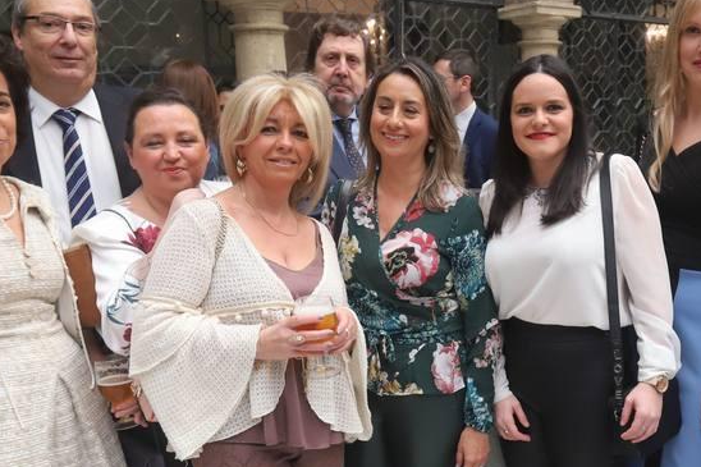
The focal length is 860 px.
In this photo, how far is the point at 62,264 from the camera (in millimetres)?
2277

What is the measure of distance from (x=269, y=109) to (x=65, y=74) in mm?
989

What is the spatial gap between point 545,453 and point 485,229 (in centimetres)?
68

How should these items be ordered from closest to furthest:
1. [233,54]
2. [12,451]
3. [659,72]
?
[12,451] < [659,72] < [233,54]

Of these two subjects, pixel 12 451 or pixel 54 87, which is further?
pixel 54 87

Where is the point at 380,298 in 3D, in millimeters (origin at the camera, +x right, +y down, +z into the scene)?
(93, 189, 2461)

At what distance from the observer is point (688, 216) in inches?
92.7

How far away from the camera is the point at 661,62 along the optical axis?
250 cm

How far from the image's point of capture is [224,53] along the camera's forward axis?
6.90 meters

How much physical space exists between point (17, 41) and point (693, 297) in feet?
7.21

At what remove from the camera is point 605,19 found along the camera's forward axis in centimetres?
856

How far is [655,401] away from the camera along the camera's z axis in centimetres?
221

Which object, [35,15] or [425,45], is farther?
[425,45]

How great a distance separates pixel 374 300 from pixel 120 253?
67 cm

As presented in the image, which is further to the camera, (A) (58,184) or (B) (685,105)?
(A) (58,184)

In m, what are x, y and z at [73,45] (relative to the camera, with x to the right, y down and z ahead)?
(-0.81, -0.55, 2.91)

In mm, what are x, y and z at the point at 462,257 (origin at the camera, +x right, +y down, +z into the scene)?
(316, 70, 2381)

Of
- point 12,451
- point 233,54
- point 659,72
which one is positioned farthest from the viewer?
point 233,54

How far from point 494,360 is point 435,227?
0.43 meters

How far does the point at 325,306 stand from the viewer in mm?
2202

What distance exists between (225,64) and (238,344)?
16.9 feet

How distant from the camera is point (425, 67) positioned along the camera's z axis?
2.43 m

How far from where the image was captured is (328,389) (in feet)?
7.24
